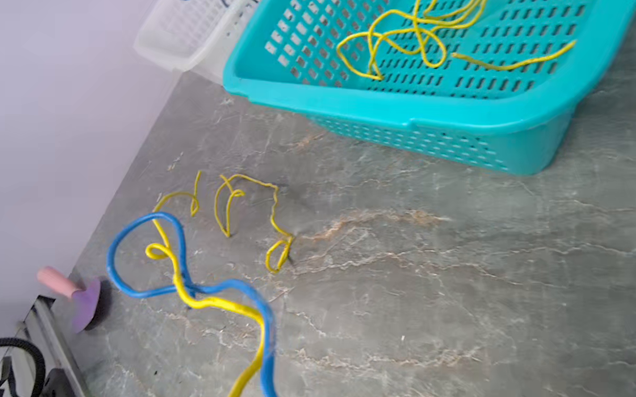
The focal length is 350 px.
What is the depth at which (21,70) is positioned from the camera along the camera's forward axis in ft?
1.932

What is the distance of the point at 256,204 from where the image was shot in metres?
0.380

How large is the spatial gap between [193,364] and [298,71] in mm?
271

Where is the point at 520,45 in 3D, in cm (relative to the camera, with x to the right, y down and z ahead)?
(15.0, -10.5, 25.9)

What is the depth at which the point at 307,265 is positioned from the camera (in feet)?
0.975

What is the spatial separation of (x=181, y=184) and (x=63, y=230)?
0.953 ft

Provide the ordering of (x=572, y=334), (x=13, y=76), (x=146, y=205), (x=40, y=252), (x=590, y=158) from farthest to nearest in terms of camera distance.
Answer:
(x=40, y=252), (x=13, y=76), (x=146, y=205), (x=590, y=158), (x=572, y=334)

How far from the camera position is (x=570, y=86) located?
0.382 feet

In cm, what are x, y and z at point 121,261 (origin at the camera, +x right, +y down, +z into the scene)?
(-27.6, 8.7, 52.0)

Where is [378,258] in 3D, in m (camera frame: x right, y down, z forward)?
(0.046, 0.042, 0.257)

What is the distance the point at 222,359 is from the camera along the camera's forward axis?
1.022ft

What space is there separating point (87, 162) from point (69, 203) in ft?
0.234

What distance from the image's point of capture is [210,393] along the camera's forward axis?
11.87 inches

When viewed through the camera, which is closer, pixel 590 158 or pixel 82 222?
pixel 590 158

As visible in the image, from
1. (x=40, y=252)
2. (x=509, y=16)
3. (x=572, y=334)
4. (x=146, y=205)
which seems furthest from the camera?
(x=40, y=252)

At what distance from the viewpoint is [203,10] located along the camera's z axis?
1.839 ft

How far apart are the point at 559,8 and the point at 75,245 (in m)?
0.748

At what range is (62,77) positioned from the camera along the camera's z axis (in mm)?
620

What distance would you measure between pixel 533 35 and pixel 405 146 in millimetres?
119

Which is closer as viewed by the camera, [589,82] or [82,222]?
[589,82]

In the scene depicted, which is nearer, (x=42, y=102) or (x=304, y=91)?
(x=304, y=91)

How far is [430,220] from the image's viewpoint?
0.244m

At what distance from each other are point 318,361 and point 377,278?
0.071 m
